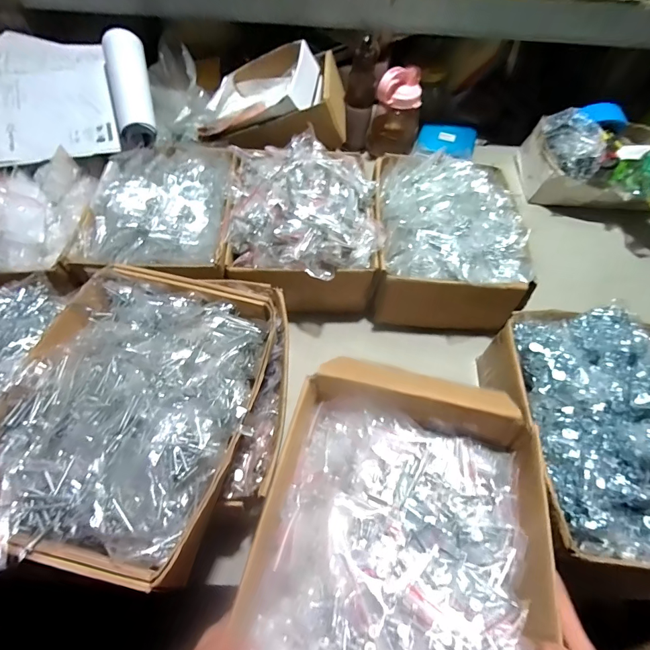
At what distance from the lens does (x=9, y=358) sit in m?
0.49

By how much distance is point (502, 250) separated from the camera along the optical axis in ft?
2.12

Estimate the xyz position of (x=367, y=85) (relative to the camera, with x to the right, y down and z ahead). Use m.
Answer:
(0.097, -0.547, 0.870)

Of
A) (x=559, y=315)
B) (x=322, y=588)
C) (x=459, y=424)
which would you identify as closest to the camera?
(x=322, y=588)

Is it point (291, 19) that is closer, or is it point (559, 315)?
point (559, 315)

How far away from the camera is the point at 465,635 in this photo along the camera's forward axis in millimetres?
340

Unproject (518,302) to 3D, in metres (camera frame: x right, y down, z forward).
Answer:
(0.323, -0.038, 0.637)

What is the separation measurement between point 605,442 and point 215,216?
2.187 feet

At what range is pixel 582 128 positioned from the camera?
2.798ft

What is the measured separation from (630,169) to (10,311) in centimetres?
118.4

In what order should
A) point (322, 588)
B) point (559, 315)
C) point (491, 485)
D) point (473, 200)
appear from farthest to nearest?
1. point (473, 200)
2. point (559, 315)
3. point (491, 485)
4. point (322, 588)

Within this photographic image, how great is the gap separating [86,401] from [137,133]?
564mm

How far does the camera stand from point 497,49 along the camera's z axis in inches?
39.43

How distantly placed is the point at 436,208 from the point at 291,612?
60.2 cm

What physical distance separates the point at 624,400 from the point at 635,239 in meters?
0.59

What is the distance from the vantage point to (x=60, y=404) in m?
0.37

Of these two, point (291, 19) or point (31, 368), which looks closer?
point (31, 368)

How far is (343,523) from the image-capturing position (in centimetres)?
40.4

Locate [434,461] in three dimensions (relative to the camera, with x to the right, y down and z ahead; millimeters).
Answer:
(124, 154, 429)

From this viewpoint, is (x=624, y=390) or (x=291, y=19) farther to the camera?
(x=291, y=19)

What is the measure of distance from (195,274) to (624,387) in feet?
2.09

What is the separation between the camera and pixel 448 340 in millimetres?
704

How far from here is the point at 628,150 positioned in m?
0.82
